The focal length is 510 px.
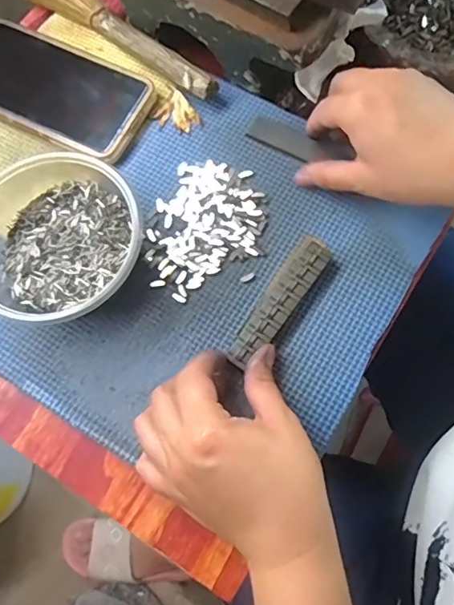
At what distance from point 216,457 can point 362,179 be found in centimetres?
19.4

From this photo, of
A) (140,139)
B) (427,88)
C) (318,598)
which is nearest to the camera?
(318,598)

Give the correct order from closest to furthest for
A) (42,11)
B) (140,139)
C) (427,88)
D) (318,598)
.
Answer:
(318,598)
(427,88)
(140,139)
(42,11)

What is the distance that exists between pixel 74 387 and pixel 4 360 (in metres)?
0.055

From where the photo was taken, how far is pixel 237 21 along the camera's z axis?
13.40 inches

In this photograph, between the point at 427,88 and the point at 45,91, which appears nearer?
the point at 427,88

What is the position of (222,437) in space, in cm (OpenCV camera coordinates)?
(-0.2, 6.9, 26.2)

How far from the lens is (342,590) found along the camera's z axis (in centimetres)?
26.8

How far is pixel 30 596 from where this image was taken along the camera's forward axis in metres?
0.950

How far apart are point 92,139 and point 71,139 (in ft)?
0.051

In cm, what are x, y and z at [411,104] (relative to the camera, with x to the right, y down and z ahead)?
(11.0, -11.7, 29.1)

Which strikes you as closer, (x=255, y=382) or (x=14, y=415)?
(x=255, y=382)

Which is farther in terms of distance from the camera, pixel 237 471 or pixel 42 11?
pixel 42 11

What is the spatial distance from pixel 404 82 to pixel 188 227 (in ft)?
0.563

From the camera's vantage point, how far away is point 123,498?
337mm

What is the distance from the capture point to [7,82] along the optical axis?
41.3 cm

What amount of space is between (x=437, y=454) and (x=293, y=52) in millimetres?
315

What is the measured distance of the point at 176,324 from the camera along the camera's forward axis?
35.3cm

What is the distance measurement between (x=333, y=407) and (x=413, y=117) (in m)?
0.185

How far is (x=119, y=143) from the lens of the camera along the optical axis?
0.391 meters

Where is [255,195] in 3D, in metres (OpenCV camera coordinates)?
(0.022, -0.077, 0.368)

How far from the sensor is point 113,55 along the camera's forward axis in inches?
16.73

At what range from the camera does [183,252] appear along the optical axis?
36.4 centimetres
